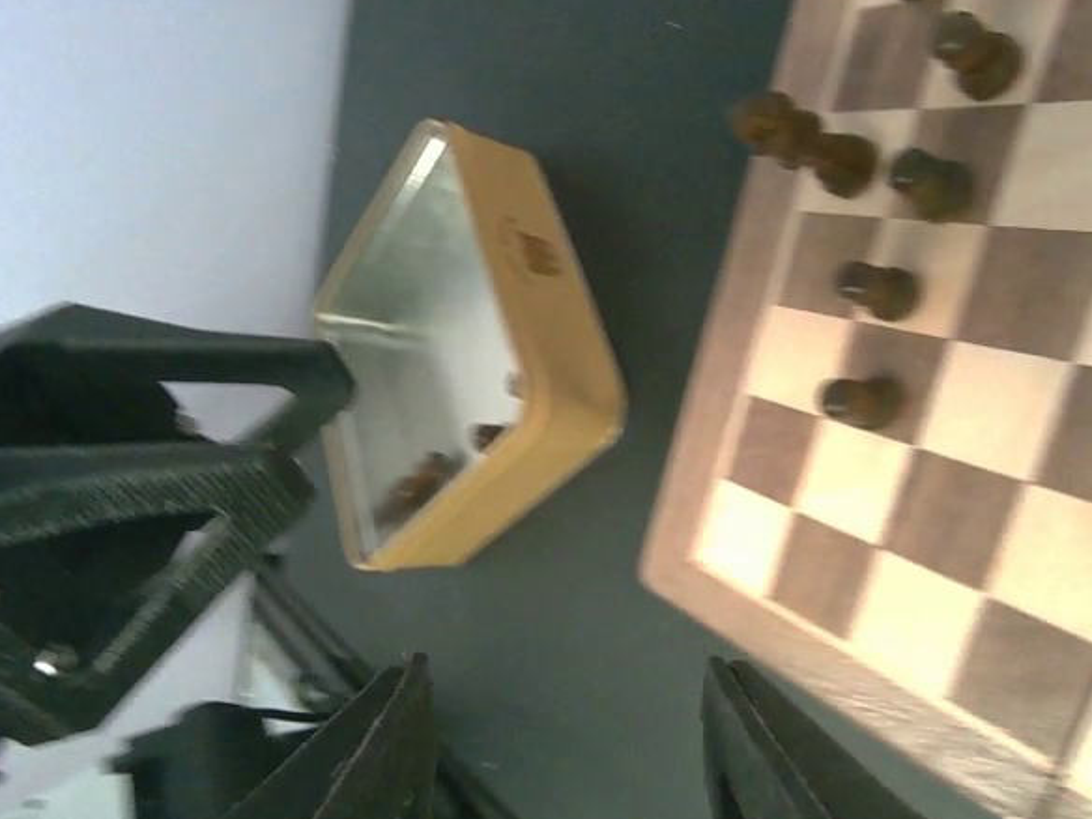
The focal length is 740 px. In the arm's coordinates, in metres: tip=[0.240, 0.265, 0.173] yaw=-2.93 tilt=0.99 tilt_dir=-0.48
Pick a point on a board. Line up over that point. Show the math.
Board: at (954, 554)
Going straight down, the gripper lands at: (988, 612)
Offset right in the picture ≈ -0.008 m
Offset up in the picture ≈ 0.014 m
Picture right, in the arm's axes = (cos(yaw), sin(yaw)) = (cos(-2.93), sin(-2.93)) = (-0.978, -0.210)
Picture up, in the arm's axes = (-sin(yaw), cos(yaw)) = (0.210, -0.978)
Move = offset right * picture right + offset up * picture up = -0.008 * (-0.978, -0.210) + 0.014 * (0.210, -0.978) = (0.011, -0.012) m
Target = tip + move = (0.240, 0.265) + (0.011, -0.012) = (0.251, 0.253) m
Length of the move = sqrt(0.011^2 + (-0.012)^2) = 0.016 m
Lined up before the move (within 0.02 m)? 0.016 < 0.02, so yes
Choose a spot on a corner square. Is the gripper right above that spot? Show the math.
Corner square: at (1029, 672)
Going straight down, the gripper lands at: (988, 612)
Offset right in the picture ≈ 0.008 m
Offset up in the picture ≈ -0.014 m
Picture right, in the arm's axes = (cos(yaw), sin(yaw)) = (cos(-2.93), sin(-2.93)) = (-0.978, -0.210)
Picture up, in the arm's axes = (-sin(yaw), cos(yaw)) = (0.210, -0.978)
Move = offset right * picture right + offset up * picture up = 0.008 * (-0.978, -0.210) + (-0.014) * (0.210, -0.978) = (-0.011, 0.012) m
Target = tip + move = (0.240, 0.265) + (-0.011, 0.012) = (0.229, 0.277) m
Length of the move = sqrt((-0.011)^2 + 0.012^2) = 0.016 m
Lined up (within 0.02 m)? 0.016 < 0.02, so yes
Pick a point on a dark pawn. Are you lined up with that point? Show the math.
Dark pawn: at (862, 404)
Going straight down, the gripper lands at: (988, 612)
Offset right in the picture ≈ -0.022 m
Offset up in the picture ≈ 0.055 m
Picture right, in the arm's axes = (cos(yaw), sin(yaw)) = (cos(-2.93), sin(-2.93)) = (-0.978, -0.210)
Picture up, in the arm's axes = (-sin(yaw), cos(yaw)) = (0.210, -0.978)
Move = offset right * picture right + offset up * picture up = -0.022 * (-0.978, -0.210) + 0.055 * (0.210, -0.978) = (0.033, -0.049) m
Target = tip + move = (0.240, 0.265) + (0.033, -0.049) = (0.273, 0.216) m
Length of the move = sqrt(0.033^2 + (-0.049)^2) = 0.059 m
Lined up (within 0.02 m)? 0.059 >= 0.02, so no
